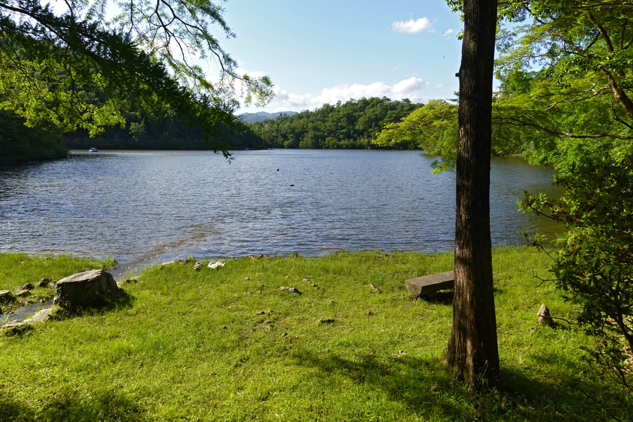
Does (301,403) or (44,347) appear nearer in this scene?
(301,403)

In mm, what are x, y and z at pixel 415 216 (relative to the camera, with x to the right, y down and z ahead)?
(6947, 399, 24064)

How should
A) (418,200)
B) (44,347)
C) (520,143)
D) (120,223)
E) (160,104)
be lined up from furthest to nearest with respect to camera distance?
(418,200) → (120,223) → (520,143) → (44,347) → (160,104)

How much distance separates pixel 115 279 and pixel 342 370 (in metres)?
9.75

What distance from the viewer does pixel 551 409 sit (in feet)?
13.6

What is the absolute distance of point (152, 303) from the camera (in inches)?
342

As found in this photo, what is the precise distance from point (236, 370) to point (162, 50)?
599 centimetres

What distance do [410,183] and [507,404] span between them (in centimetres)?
4052

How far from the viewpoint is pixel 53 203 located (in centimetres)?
2547

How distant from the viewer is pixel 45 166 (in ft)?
170

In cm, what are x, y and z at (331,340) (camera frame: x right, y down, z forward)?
(29, 248, 655)

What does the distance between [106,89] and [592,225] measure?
21.5 ft

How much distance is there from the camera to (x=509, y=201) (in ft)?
91.1

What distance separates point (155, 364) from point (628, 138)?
1133cm

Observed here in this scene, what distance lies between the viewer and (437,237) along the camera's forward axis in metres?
18.7

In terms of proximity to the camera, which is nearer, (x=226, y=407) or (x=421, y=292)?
(x=226, y=407)

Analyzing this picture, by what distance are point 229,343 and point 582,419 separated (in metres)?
5.24

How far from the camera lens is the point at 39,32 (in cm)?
395

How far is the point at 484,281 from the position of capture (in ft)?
14.9

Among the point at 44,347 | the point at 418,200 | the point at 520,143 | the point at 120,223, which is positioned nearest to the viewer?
the point at 44,347

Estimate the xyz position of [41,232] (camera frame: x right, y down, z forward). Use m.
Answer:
(-14.38, 1.12, 17.92)

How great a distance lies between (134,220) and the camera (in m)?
21.3

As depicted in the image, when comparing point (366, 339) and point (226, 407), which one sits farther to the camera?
point (366, 339)
